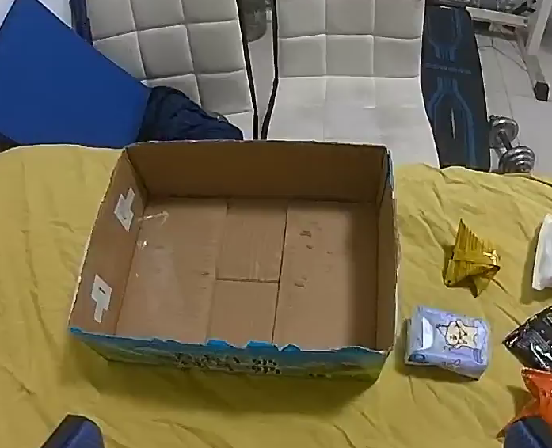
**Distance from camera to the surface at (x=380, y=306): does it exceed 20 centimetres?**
yes

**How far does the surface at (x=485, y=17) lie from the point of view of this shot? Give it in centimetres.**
Maybe 205.8 centimetres.

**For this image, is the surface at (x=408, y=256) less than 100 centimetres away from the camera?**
yes

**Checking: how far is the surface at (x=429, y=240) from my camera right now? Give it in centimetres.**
Its depth is about 62.3 centimetres.

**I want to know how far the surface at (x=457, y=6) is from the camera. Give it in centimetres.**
Around 191.5 centimetres.

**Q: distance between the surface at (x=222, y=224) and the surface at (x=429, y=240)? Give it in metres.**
Looks like 0.277 metres.

